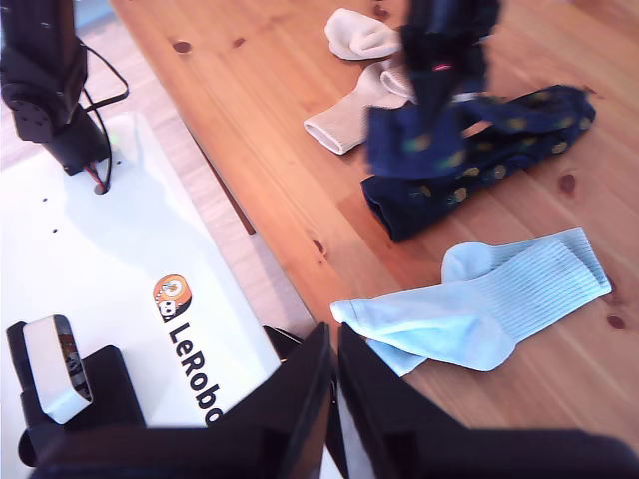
What is the true 3D distance from the spot at x=24, y=223 to the spot at x=236, y=20?
A: 26.3 centimeters B: 40.1 centimeters
Answer: B
Does the spot at x=36, y=339 lie beyond 60 centimeters of the camera?
A: No B: Yes
Answer: A
Give the 3D distance separating the spot at x=61, y=176 and the spot at x=2, y=155.
A: 147.0 centimeters B: 261.7 centimeters
Answer: A
Depth check: which is nearer the camera, the spot at x=61, y=176 or the spot at x=541, y=300?
A: the spot at x=541, y=300 B: the spot at x=61, y=176
Answer: A
In this image, which is closer: the spot at x=419, y=31 or the spot at x=2, y=155?
A: the spot at x=2, y=155 B: the spot at x=419, y=31
Answer: B
How far away from the viewer does the spot at x=236, y=20 sit?
A: 67.0 centimeters B: 106.0 centimeters
Answer: A
